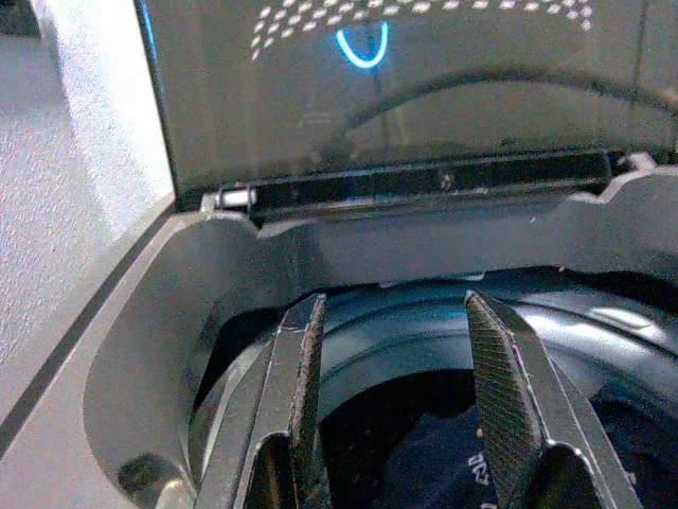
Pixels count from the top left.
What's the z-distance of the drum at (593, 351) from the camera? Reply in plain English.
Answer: Close to 40.7 cm.
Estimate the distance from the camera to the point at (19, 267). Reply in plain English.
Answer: I'd say 39.9 cm.
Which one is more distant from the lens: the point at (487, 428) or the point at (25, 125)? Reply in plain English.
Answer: The point at (25, 125), I'd say.
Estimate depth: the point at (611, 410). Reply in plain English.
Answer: Maybe 39.7 cm.
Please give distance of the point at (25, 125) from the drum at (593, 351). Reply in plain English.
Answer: approx 60.3 cm
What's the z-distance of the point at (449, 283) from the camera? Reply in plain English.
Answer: The depth is 41.2 cm.
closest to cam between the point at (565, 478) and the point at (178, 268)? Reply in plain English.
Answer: Going with the point at (565, 478).
